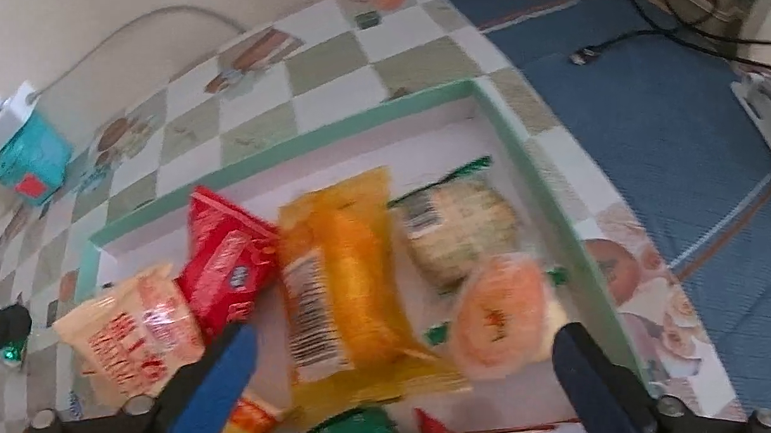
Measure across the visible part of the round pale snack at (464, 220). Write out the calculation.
True size ≈ 5.0 cm
Endpoints: (411, 253), (503, 198)
Size in pixels = sqrt((503 - 411)^2 + (253 - 198)^2) = 107 px
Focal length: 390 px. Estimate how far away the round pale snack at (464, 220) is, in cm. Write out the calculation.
Distance from the camera = focal length * true size / size in pixels = 390 * 5.0 / 107 = 18.2 cm
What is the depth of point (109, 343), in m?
0.122
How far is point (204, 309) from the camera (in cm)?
15.8
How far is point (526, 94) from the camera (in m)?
0.238
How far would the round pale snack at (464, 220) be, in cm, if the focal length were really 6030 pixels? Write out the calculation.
Distance from the camera = focal length * true size / size in pixels = 6030 * 5.0 / 107 = 281.8 cm
